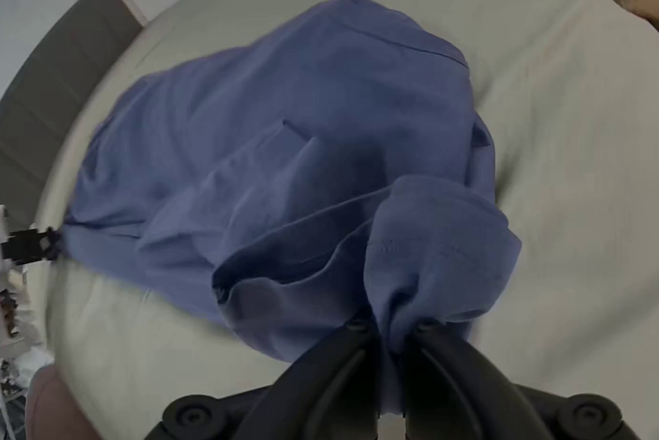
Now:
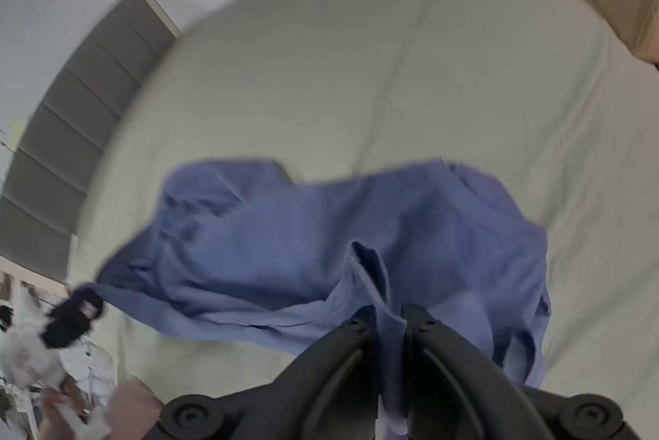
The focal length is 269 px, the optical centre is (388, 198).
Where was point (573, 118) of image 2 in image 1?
[544, 47]
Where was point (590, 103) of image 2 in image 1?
[567, 35]
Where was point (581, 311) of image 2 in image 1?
[573, 333]
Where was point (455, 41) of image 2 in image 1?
out of view
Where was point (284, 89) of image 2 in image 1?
[205, 50]
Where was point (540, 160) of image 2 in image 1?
[495, 89]
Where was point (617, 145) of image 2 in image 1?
[610, 82]
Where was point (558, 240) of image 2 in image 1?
[527, 207]
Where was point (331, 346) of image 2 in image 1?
on the gripper
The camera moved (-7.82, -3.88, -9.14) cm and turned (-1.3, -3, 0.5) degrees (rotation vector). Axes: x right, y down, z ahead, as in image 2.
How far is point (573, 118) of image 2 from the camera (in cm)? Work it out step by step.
In image 1: (544, 47)
Lens distortion: too large to triangulate
Estimated depth ≈ 26.2 cm
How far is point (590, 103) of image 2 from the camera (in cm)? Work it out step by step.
In image 1: (567, 35)
Lens distortion: too large to triangulate
Estimated depth ≈ 26.6 cm
